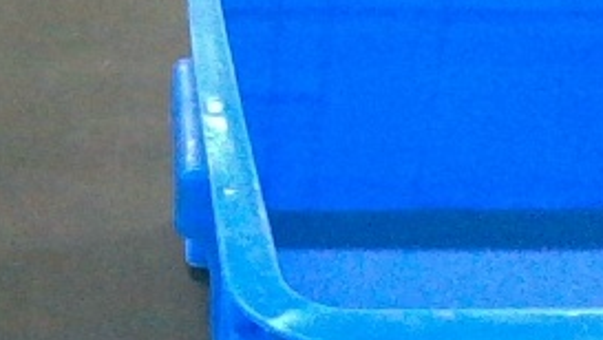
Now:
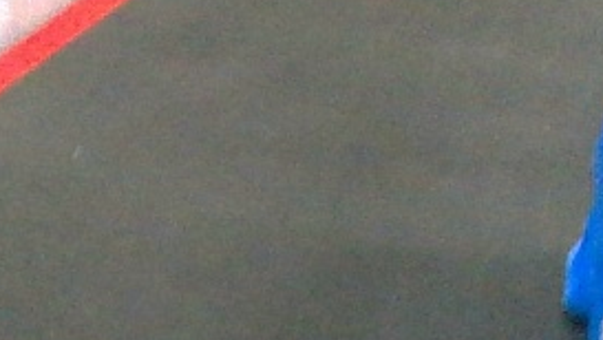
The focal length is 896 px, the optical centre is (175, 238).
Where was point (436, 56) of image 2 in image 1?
[45, 74]
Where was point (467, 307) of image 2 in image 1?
[104, 287]
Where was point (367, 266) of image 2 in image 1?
[7, 270]
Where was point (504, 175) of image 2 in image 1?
[121, 167]
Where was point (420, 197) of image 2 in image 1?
[48, 199]
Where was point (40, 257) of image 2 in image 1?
out of view
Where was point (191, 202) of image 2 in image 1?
out of view
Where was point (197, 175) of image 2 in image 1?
out of view
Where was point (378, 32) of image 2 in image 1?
out of view
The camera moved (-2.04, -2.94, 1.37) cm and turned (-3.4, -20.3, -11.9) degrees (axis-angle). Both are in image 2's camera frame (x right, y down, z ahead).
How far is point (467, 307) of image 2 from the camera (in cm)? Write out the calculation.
Match in image 1: (104, 287)
Lens distortion: small
With the camera's turn undone = (104, 287) rotated by (3.4, 20.3, 11.9) degrees = (422, 252)
Shift in y = 252 - 307 = -55 px
Pixels from centre = 252 - 238 = 14 px
Depth = (focal length · move down - pixels from centre · move ahead) / shift = (896 · (-2.94) - 14 · 1.37) / (-55) = (-2634.24 - 19.18) / (-55) = -2653.42 / (-55) = 48.2 cm
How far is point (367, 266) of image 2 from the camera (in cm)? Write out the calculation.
Match in image 1: (7, 270)
Lens distortion: small
With the camera's turn undone = (7, 270) rotated by (3.4, 20.3, 11.9) degrees = (328, 215)
Shift in y = 215 - 266 = -51 px
Pixels from centre = 215 - 238 = -23 px
Depth = (focal length · move down - pixels from centre · move ahead) / shift = (896 · (-2.94) - (-23) · 1.37) / (-51) = (-2634.24 - (-31.51)) / (-51) = -2602.73 / (-51) = 51.0 cm
